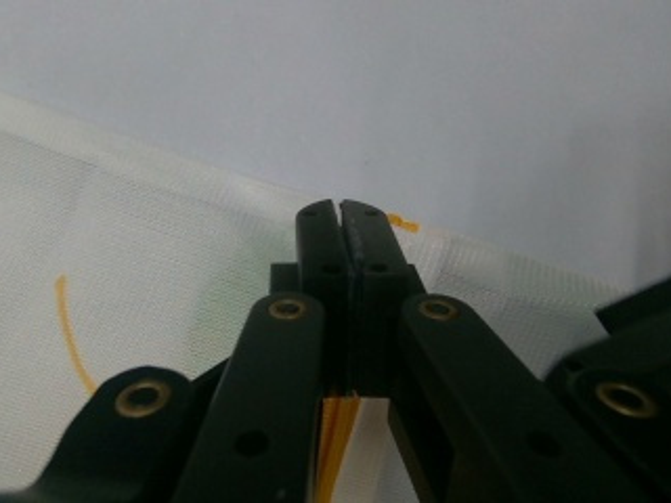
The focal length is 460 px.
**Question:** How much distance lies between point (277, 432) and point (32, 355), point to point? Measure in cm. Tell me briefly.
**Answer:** Looks like 7.4 cm.

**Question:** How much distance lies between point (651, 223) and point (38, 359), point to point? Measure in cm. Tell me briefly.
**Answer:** Looks like 15.7 cm.

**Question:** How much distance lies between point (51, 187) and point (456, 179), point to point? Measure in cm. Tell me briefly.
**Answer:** Looks like 10.5 cm.

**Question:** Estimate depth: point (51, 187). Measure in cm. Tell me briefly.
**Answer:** Looks like 10.8 cm.

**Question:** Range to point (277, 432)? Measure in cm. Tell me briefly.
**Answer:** 4.9 cm from the camera.

